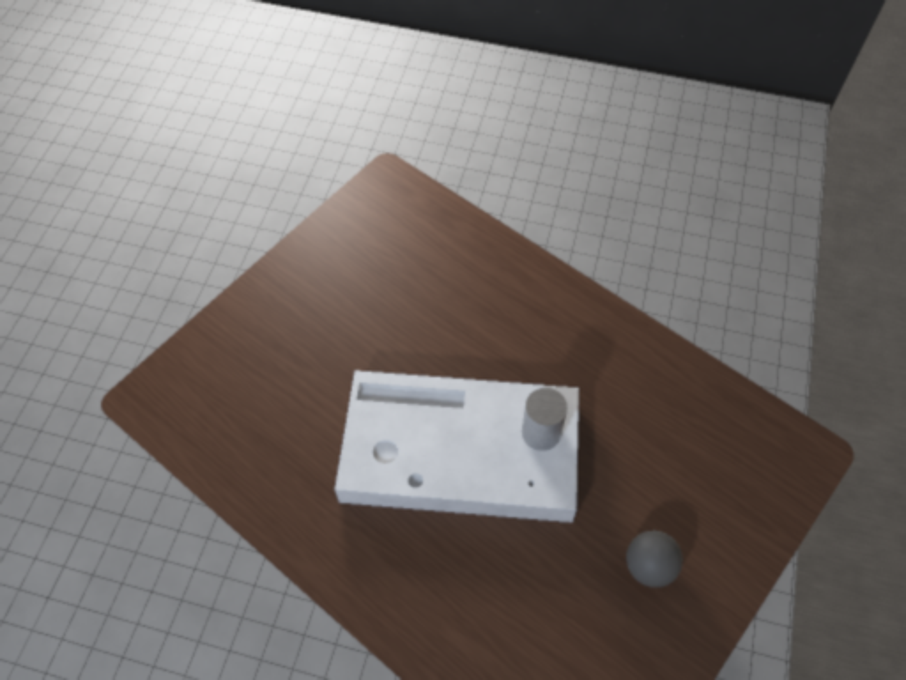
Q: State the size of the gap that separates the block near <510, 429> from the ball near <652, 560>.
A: 4.7 cm
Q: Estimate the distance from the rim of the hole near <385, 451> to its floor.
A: 0.5 cm
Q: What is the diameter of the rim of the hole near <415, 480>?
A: 1.2 cm
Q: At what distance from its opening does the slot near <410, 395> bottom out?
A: 0.8 cm
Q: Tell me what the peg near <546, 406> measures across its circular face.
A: 3.2 cm
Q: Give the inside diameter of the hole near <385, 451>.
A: 2.0 cm
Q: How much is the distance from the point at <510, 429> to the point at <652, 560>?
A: 14.9 cm
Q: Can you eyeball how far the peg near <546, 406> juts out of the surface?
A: 4.8 cm
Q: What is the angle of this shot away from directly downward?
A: 30 degrees
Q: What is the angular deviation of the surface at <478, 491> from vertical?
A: 89 degrees
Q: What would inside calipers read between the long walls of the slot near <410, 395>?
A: 1.7 cm
